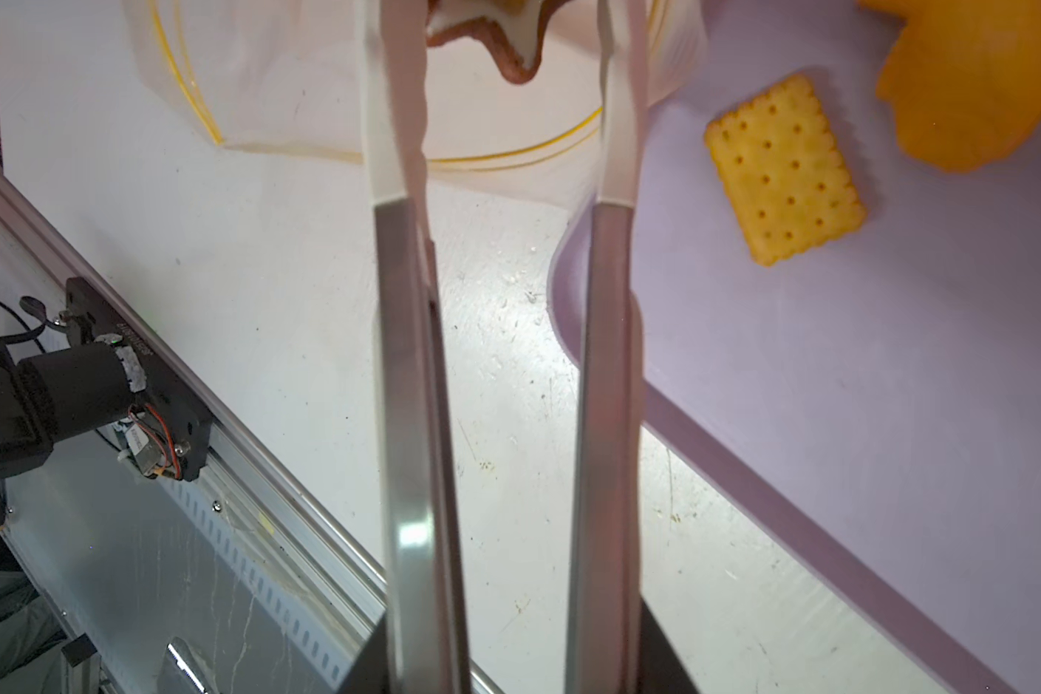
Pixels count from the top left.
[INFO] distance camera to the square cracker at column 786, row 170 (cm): 15.9
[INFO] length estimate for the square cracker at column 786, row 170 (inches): 1.9
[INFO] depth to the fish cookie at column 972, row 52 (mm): 129
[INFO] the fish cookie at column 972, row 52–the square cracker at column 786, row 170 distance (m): 0.049
